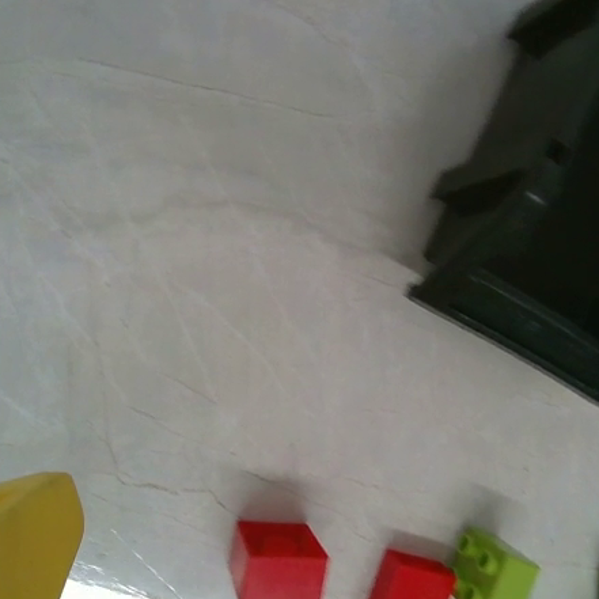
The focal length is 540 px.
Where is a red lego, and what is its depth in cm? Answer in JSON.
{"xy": [277, 561], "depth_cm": 19.4}
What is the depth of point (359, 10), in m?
0.234
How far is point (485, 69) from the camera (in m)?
0.256
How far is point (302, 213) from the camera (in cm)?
22.7
